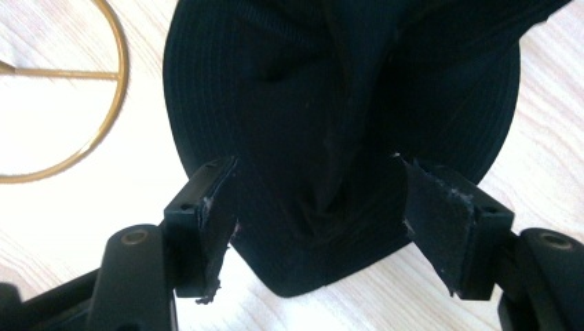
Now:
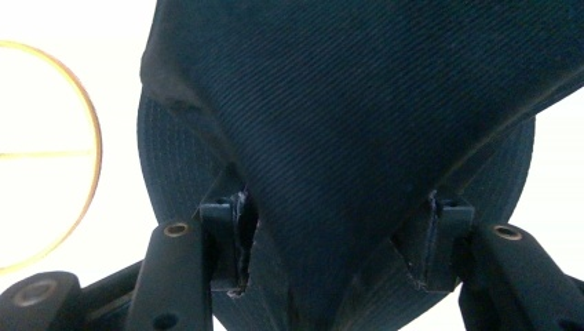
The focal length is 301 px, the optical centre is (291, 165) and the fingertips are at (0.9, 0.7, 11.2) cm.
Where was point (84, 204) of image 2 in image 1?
[100, 127]
